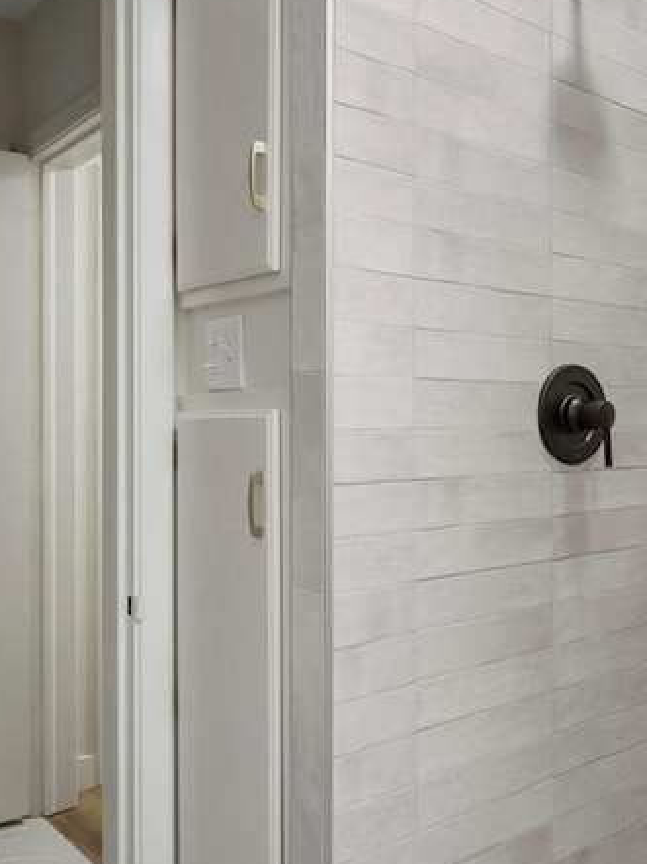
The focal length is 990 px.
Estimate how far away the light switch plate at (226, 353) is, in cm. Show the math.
Opposite edges: (221, 316), (224, 391)
Physical size ~ 12.3 cm
Size in pixels = sqrt((224 - 221)**2 + (391 - 316)**2) = 75 px
Distance from the camera = focal length * physical size / size in pixels = 990 * 12.3 / 75 = 162.4 cm
